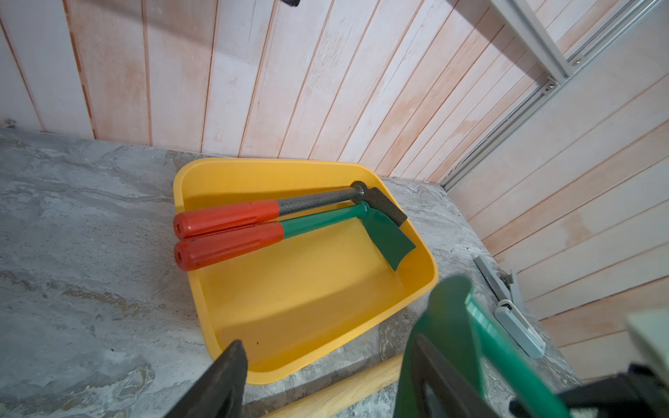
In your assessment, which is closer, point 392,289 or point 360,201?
point 392,289

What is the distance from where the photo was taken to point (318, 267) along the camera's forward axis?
14.00 inches

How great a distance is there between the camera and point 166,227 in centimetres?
29.2

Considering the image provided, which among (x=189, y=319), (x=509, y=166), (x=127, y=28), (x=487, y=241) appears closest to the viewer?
(x=189, y=319)

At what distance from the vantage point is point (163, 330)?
0.764 ft

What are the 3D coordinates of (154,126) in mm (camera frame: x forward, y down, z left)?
(354, -124, 263)

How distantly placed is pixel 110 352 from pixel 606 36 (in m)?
0.99

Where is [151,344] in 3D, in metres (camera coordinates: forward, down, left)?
(0.223, 0.116, 0.168)

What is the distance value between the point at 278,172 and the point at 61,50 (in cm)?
26.6

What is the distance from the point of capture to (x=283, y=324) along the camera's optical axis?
285mm

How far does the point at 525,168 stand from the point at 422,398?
78.3cm

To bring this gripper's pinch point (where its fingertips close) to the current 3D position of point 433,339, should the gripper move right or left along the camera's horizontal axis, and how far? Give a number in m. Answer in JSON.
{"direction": "right", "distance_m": 0.057}

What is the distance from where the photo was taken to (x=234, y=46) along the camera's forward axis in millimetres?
320

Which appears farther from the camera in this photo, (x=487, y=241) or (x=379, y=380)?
(x=487, y=241)

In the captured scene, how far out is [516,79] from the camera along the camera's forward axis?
1.872 feet

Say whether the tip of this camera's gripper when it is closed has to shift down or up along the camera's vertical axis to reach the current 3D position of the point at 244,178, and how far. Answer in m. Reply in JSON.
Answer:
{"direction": "up", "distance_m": 0.096}

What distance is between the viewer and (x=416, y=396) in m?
0.09

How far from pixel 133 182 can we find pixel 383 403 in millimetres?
414

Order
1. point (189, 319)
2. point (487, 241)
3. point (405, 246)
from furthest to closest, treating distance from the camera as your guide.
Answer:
1. point (487, 241)
2. point (405, 246)
3. point (189, 319)

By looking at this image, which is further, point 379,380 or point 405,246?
point 405,246

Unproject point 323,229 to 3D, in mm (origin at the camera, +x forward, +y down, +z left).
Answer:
(404, 26, 9)

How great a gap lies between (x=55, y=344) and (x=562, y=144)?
949 millimetres

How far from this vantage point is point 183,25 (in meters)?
0.28

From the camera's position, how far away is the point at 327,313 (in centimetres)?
32.0

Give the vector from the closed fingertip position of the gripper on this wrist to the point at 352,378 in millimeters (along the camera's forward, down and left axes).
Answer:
(181, 132, -29)

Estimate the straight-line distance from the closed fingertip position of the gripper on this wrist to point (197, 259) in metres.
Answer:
0.15

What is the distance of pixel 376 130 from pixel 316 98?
17.4 cm
